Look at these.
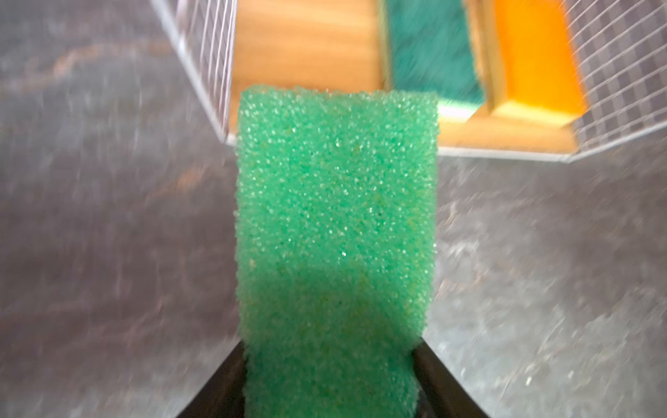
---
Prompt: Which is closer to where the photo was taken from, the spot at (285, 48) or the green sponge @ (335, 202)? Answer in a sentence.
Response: Checking the spot at (285, 48) against the green sponge @ (335, 202), the one with less depth is the green sponge @ (335, 202).

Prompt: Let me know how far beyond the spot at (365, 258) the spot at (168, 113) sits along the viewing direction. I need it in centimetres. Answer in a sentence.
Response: Subtracting the depth of the spot at (365, 258) from that of the spot at (168, 113) gives 9 cm.

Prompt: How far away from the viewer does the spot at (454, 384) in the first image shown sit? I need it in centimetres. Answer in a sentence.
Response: The photo places the spot at (454, 384) in the first image shown at a depth of 7 cm.

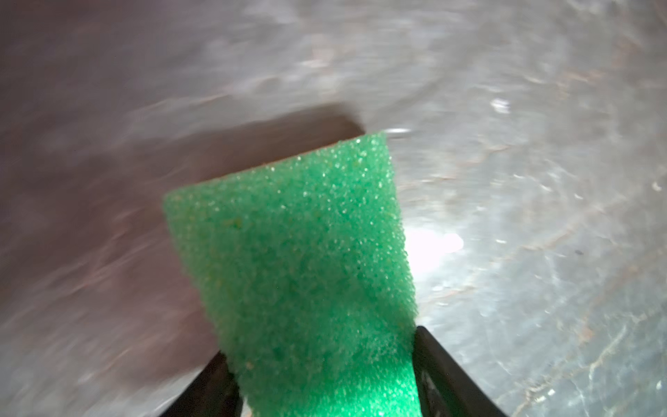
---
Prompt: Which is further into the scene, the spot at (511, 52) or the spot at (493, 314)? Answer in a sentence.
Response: Between the spot at (511, 52) and the spot at (493, 314), the more distant from the lens is the spot at (493, 314).

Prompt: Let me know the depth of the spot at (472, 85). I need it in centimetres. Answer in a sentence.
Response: The distance from the camera to the spot at (472, 85) is 10 cm.

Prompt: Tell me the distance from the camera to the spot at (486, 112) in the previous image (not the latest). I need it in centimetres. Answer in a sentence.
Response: The camera depth at the spot at (486, 112) in the previous image (not the latest) is 20 cm.

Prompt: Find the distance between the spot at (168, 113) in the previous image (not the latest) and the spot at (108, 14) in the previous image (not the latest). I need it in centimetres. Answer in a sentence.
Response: The straight-line distance between the spot at (168, 113) in the previous image (not the latest) and the spot at (108, 14) in the previous image (not the latest) is 9 cm.

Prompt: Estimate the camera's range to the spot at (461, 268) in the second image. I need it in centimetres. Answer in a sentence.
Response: The depth of the spot at (461, 268) in the second image is 11 cm.

